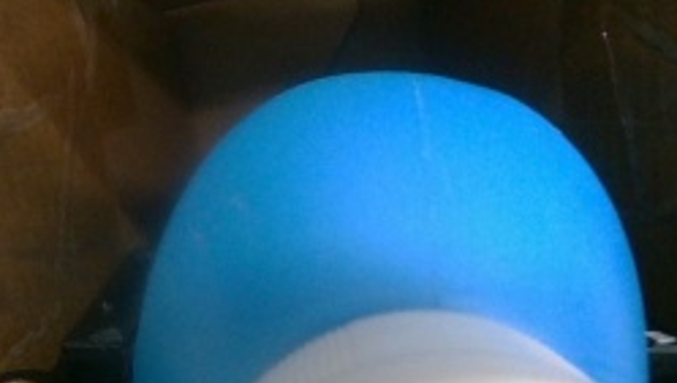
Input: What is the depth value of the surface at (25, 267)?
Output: About 0.087 meters.
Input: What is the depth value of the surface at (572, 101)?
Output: About 0.112 meters.
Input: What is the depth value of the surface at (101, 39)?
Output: About 0.135 meters.
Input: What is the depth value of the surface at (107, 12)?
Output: About 0.140 meters.
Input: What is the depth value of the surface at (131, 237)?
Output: About 0.125 meters.
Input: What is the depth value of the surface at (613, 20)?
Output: About 0.096 meters.
